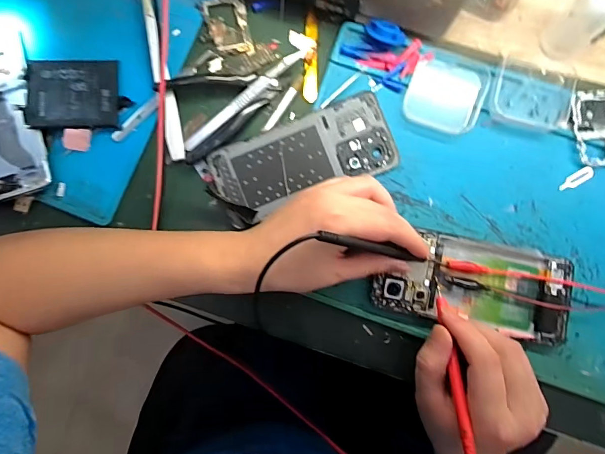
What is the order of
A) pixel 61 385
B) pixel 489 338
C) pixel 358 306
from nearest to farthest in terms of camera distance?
pixel 489 338 < pixel 358 306 < pixel 61 385

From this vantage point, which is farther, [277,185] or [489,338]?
[277,185]

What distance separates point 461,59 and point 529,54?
0.224ft

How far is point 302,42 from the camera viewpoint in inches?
14.32

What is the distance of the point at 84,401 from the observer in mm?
982

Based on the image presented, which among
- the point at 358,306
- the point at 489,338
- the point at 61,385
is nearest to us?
the point at 489,338

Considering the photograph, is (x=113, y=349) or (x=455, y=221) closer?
(x=455, y=221)

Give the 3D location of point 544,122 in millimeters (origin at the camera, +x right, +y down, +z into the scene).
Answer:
(209, -90, 351)

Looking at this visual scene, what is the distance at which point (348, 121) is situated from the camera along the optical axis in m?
0.346

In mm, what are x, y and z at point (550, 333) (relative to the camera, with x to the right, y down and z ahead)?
(200, 86, 329)

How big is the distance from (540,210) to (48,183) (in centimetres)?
43.0

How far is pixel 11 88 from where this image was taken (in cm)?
34.5

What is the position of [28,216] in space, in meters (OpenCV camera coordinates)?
(-0.245, -0.009, 0.335)

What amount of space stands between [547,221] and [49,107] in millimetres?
445

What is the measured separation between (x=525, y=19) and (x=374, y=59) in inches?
5.85

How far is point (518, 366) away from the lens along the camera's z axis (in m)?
0.280

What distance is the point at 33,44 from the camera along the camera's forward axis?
35.2cm

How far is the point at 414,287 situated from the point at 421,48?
0.212 meters

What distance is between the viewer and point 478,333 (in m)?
0.284

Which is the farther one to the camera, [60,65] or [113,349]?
[113,349]

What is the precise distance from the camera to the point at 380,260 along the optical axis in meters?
0.301

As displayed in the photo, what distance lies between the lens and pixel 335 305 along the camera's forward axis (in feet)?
1.095

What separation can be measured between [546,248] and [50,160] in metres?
0.439
